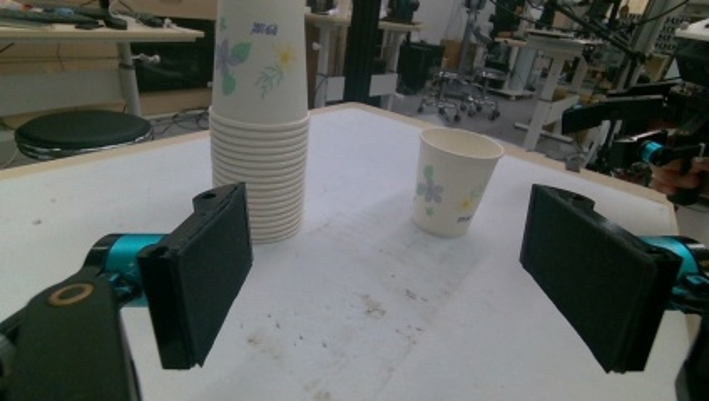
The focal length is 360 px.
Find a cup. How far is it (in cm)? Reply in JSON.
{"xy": [457, 176], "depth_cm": 29.1}
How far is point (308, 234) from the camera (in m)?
0.302
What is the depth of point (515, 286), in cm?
27.4
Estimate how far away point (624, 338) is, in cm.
6.5
